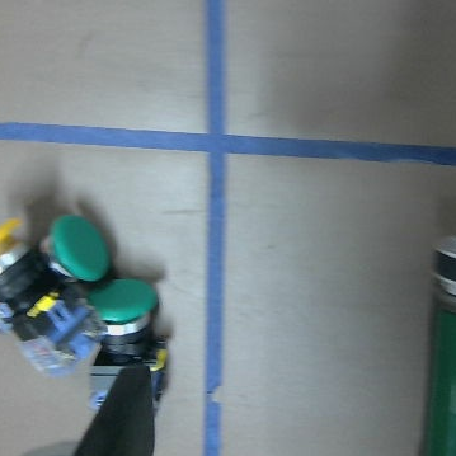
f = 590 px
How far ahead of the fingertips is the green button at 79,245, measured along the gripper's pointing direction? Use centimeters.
Approximately 15.2 cm.
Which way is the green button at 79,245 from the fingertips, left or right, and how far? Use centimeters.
Left 12.1 cm.
